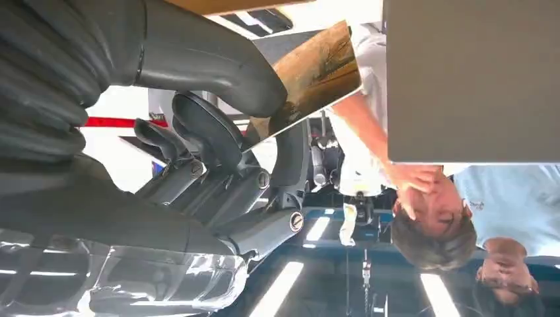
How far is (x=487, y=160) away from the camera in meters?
0.217

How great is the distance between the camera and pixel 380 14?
501 mm

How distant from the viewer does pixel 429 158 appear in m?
0.230

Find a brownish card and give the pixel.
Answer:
(310,74)

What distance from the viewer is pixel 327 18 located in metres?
0.541
